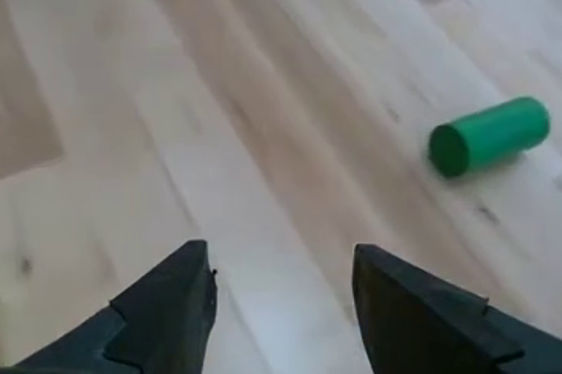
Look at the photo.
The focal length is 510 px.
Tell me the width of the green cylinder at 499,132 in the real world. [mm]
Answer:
28 millimetres.
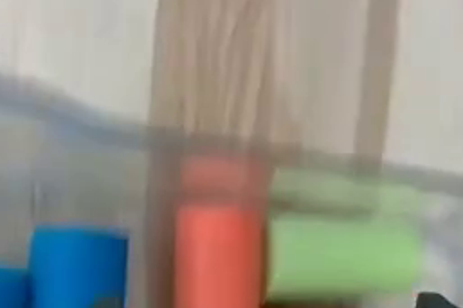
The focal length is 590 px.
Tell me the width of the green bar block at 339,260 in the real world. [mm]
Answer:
27 millimetres.
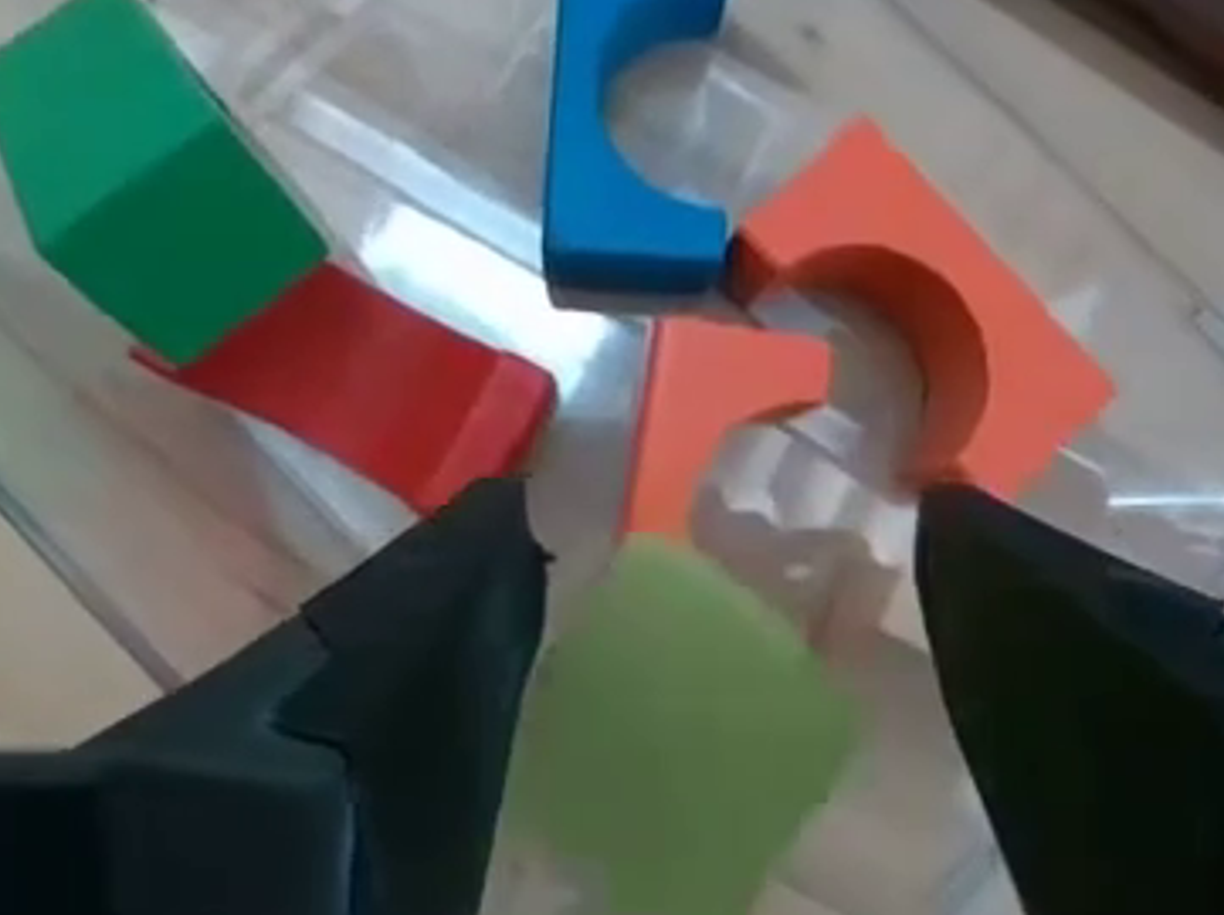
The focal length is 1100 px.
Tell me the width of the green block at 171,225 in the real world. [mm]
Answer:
31 millimetres.
